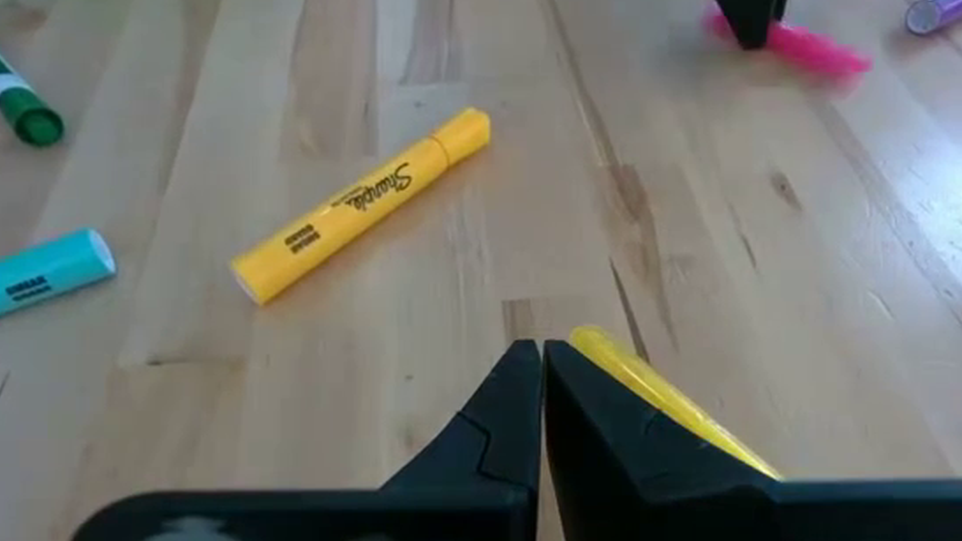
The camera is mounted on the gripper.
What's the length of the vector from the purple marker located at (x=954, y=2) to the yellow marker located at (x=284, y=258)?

369 millimeters

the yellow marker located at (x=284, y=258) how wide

16 millimeters

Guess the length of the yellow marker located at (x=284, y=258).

120 millimeters

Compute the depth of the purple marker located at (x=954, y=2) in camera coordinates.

309 millimeters

